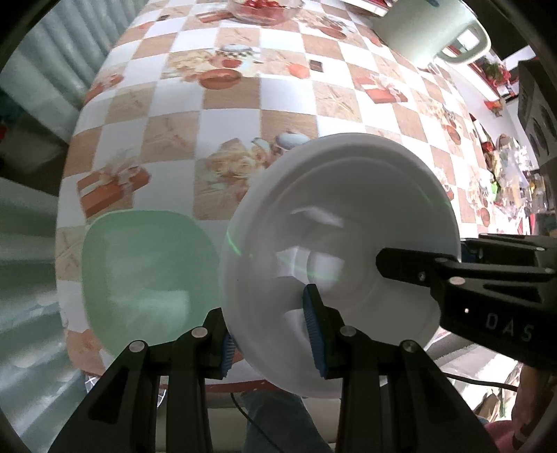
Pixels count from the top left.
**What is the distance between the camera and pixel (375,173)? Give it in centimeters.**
11.0

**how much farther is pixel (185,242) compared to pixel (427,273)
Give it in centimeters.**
8.8

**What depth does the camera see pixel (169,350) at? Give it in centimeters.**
7.0

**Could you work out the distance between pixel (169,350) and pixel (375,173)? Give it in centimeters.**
13.6

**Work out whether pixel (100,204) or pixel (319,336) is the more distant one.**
pixel (100,204)

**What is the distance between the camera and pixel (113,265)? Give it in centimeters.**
17.1

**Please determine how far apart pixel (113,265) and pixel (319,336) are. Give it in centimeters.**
20.5

